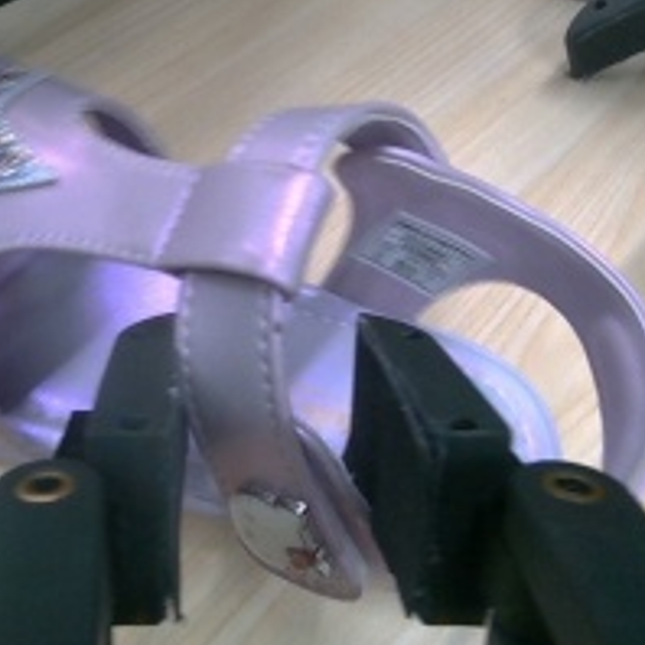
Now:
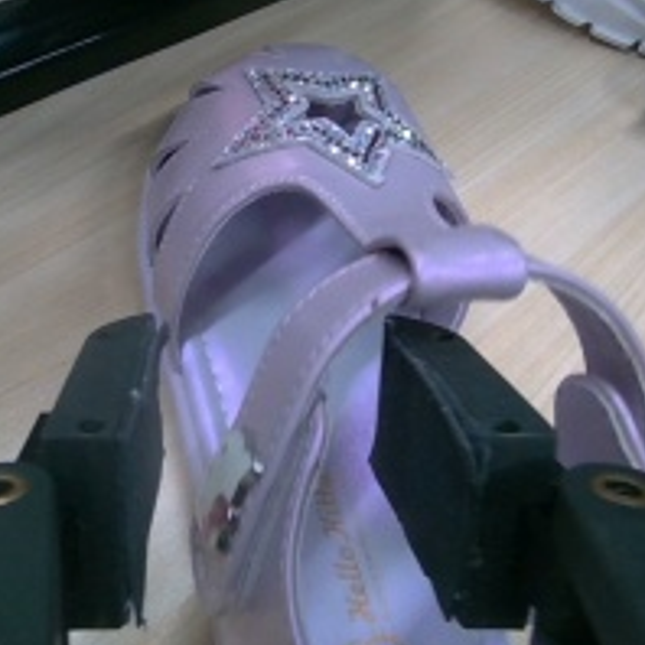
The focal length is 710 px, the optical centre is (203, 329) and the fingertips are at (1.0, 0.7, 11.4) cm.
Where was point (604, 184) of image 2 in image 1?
[506, 157]
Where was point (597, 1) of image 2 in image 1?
out of view
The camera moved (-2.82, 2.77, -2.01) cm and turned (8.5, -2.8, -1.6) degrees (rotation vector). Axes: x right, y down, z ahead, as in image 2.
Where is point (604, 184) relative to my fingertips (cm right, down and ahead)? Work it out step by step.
In image 1: (506, 157)
Lens distortion: small
Without the rotation = (506, 157) rotated by (-8.5, 2.8, 1.6) degrees = (543, 272)
Disparity in y = 272 − 184 = 88 px
Pixels from centre = 272 − 329 = -57 px
Depth = (focal length × move down − pixels from centre × move ahead) / disparity = (710 × 2.77 − (-57) × (-2.01)) / 88 = (1966.7 − 114.57) / 88 = 1852.13 / 88 = 21.0 cm
Right of the camera = (x − centre x) × depth / focal length = (604 − 203) × 21.0 / 710 = 11.9 cm
Down from the camera = (y − centre y) × depth / focal length = (184 − 329) × 21.0 / 710 = -4.3 cm
Offset = (right, down, depth) − fingertips = (11.9, -4.3, 21.0) − (1.0, 0.7, 11.4) = (10.9, -5.0, 9.6) cm
Between the fingers? no
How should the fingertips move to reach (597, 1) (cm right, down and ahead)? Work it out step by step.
In image 1: out of view, so can't triangulate
Depth by eye ≈ 24.2 cm
Right of the camera ≈ 13.6 cm
Down from the camera ≈ -11.3 cm
Offset = (right, down, depth) − fingertips = (13.6, -11.3, 24.2) − (1.0, 0.7, 11.4) = (12.6, -12.0, 12.8) cm
Between the fingers? no
